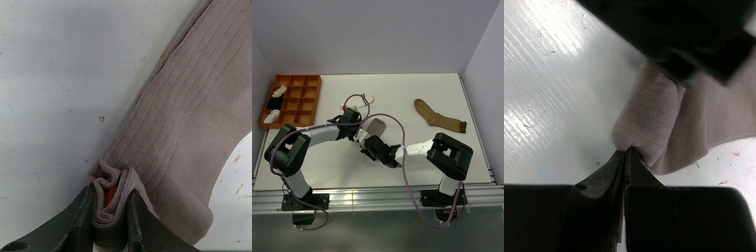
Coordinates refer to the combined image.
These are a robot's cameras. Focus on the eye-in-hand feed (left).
Is the grey ribbed sock near [220, 92] right of the gripper or left of it?
a) right
b) left
a
How much farther forward along the approach axis is the grey ribbed sock near [220, 92] than the fingertips?
a) 211 mm
b) 104 mm
c) 427 mm
d) 52 mm
d
